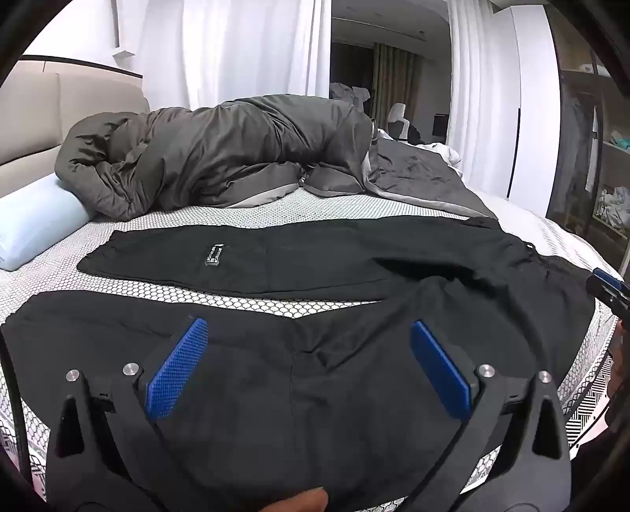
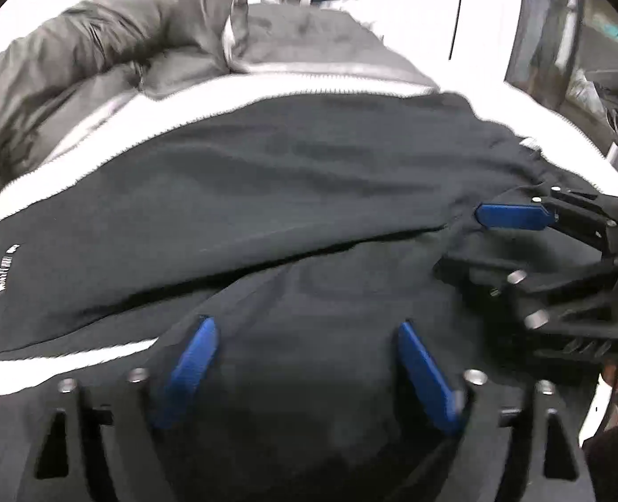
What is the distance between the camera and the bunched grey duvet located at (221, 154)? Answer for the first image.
62.6 cm.
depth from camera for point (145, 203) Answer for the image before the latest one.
57.8 cm.
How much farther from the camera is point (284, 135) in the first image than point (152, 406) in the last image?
68.7 cm.
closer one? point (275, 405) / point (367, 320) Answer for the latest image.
Point (275, 405).
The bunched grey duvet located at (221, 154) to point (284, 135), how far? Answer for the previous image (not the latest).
24.0 cm.
